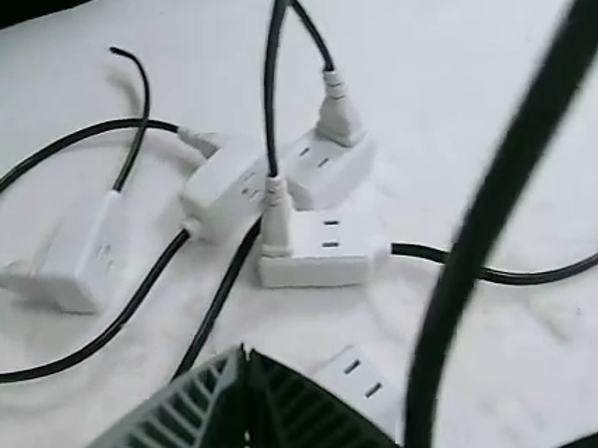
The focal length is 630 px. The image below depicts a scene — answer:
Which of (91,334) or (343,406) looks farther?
(91,334)

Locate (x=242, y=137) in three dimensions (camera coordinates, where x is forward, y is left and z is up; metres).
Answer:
(0.295, 0.026, 0.040)

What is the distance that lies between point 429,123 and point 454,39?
0.071 metres

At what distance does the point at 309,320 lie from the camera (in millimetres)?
264

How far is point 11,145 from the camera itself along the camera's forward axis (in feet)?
1.158

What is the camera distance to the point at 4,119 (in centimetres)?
36.7

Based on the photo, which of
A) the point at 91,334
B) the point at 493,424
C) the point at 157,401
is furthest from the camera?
the point at 91,334

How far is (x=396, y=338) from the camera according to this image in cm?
25.5

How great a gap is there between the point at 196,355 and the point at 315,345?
0.049m

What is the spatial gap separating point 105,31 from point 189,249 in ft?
0.639

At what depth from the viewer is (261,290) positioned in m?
0.276

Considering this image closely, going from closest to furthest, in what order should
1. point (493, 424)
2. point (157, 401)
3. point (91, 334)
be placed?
point (157, 401)
point (493, 424)
point (91, 334)

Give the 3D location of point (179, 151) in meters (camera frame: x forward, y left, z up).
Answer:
(0.334, 0.063, 0.038)

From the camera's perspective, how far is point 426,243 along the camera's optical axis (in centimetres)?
28.3

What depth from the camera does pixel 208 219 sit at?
279mm

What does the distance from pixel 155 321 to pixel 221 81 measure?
0.518 feet

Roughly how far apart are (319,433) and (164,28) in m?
0.359

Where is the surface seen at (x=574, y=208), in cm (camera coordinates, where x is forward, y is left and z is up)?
(28.7, -12.4, 0.7)

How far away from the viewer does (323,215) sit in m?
0.273

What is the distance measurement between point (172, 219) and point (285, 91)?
10.3 centimetres

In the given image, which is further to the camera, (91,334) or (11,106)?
(11,106)

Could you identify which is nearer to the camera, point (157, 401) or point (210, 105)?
point (157, 401)

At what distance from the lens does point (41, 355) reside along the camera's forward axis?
0.267 metres
